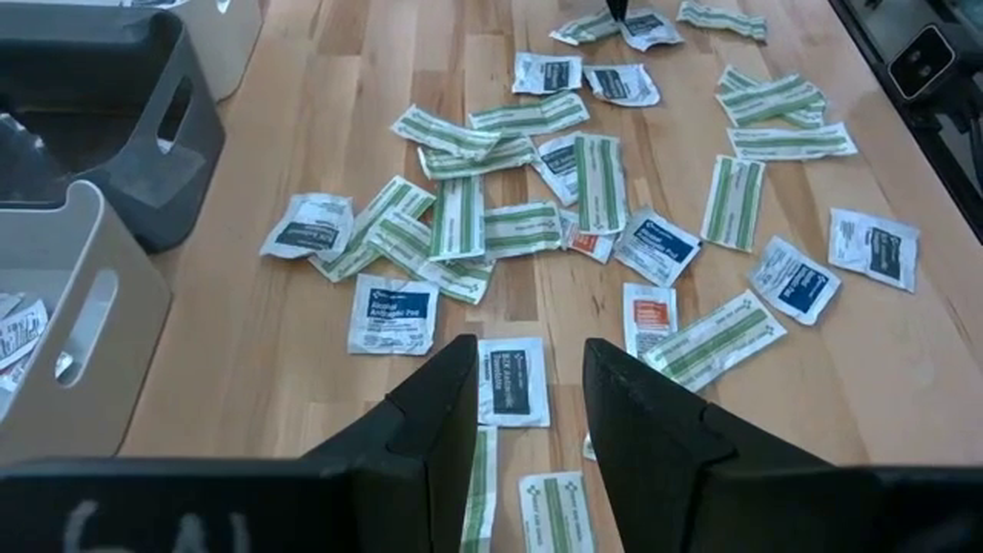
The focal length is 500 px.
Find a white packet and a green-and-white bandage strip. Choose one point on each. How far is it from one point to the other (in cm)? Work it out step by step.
White packet: pixel (793, 281), depth ≈ 32.0 cm
Green-and-white bandage strip: pixel (455, 243), depth ≈ 31.4 cm
Gap across the image ≈ 22.0 cm
Depth gap = 32.0 − 31.4 = 0.6 cm
Straight-line distance = √(gap across the image² + depth gap²) = √(22.0² + 0.6²) = 22.0 cm
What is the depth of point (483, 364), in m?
0.282
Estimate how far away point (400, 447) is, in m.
0.061
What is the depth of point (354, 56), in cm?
41.6
